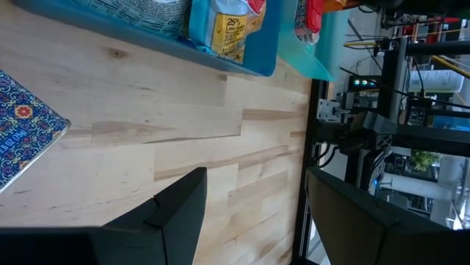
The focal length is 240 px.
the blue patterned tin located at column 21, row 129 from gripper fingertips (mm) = 136
